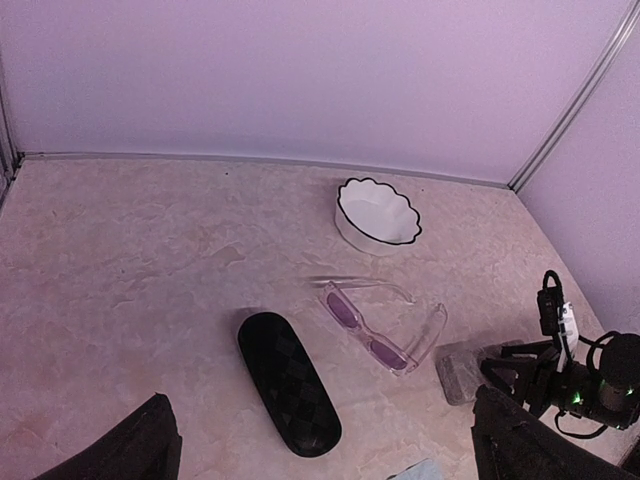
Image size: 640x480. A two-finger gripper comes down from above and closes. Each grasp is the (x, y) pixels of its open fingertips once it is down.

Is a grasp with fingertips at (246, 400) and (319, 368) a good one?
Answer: Yes

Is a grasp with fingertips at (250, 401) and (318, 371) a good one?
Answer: Yes

